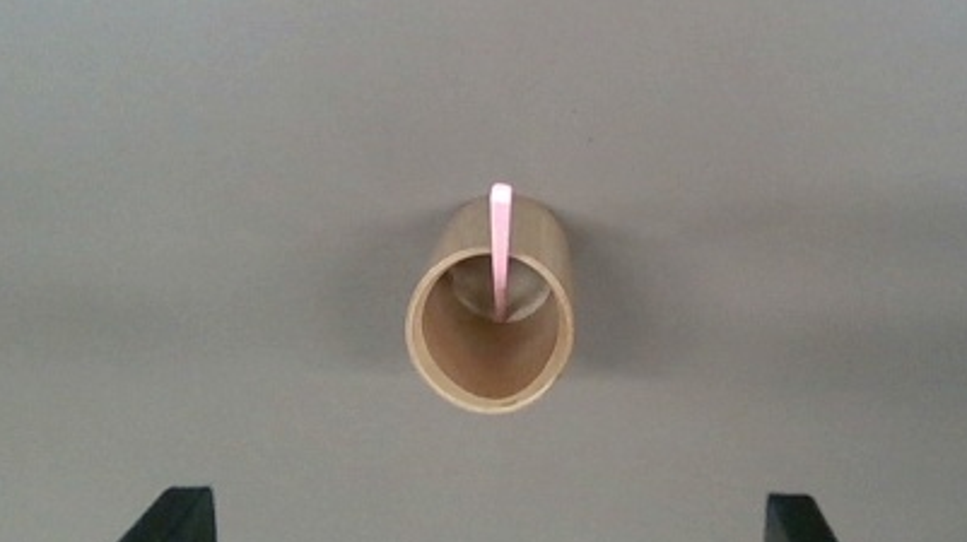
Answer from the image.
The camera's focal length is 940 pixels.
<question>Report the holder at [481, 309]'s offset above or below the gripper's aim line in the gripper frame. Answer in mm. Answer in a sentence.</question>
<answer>In the end effector's frame, the vertical correction needed to align with the holder at [481, 309] is 65 millimetres down.</answer>
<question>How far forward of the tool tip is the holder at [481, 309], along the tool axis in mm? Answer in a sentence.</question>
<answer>The approach depth from the fingertips to the holder at [481, 309] is about 384 millimetres.</answer>
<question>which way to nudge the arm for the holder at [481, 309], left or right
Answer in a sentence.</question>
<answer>With respect to the fingers, the holder at [481, 309] is located on the left.</answer>
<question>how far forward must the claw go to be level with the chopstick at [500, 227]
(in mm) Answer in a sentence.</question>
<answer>The along-axis distance from the fingertips to the chopstick at [500, 227] works out to 314 millimetres.</answer>
